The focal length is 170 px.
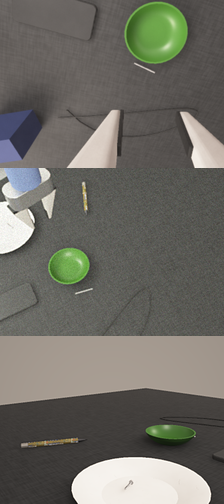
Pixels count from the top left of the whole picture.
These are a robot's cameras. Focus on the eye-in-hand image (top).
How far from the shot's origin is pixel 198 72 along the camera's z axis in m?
0.338

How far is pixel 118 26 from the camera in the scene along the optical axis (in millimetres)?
307

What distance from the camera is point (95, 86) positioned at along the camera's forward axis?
0.380 m

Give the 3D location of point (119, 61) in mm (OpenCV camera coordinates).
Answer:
(15, -47, 343)

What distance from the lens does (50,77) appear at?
379mm

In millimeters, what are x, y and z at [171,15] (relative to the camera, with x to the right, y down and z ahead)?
(103, -118, 277)

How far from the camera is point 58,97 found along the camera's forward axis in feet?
1.323

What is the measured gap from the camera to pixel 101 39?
32.3cm

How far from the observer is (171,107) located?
390 mm

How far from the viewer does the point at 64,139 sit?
1.538 feet

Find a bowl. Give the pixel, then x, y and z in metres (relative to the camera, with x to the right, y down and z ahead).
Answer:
[156, 32], at (0.082, -0.095, 0.301)

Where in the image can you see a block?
[4, 138]
